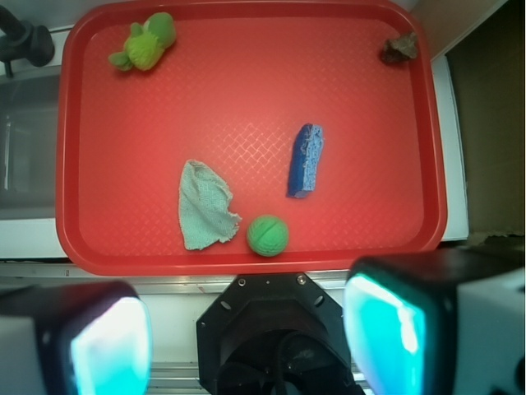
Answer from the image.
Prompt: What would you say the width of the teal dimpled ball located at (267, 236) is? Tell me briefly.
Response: Around 4.0 centimeters, I'd say.

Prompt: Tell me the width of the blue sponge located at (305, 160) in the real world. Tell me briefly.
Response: The blue sponge located at (305, 160): about 2.7 centimeters.

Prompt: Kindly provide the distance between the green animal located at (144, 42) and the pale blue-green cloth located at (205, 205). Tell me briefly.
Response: roughly 17.5 centimeters

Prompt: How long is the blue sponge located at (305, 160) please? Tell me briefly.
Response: About 7.3 centimeters.

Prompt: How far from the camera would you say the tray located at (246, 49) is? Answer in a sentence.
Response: It's 29.6 centimeters away.

